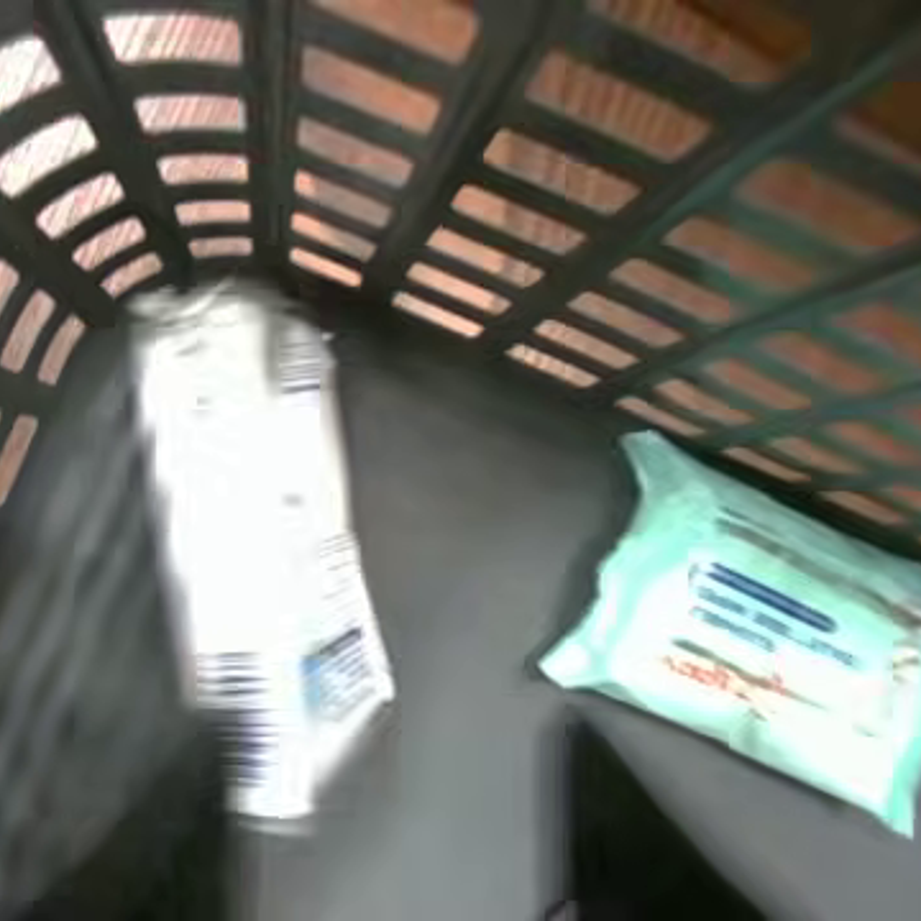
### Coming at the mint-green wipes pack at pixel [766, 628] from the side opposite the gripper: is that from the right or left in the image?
Right.

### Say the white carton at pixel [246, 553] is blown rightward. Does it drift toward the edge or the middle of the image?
The middle.

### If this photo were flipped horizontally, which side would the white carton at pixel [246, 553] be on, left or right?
Right.

